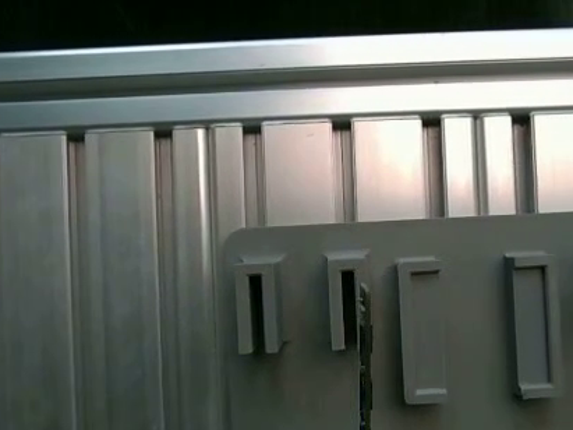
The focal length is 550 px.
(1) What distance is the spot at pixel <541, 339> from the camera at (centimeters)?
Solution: 21.6 cm
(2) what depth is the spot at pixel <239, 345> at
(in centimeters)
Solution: 21.4 cm
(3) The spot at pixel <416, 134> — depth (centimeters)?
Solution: 24.0 cm
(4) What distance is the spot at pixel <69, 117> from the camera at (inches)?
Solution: 9.9 in
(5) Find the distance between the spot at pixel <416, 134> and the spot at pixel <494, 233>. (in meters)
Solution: 0.054 m
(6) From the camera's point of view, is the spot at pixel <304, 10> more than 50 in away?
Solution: no
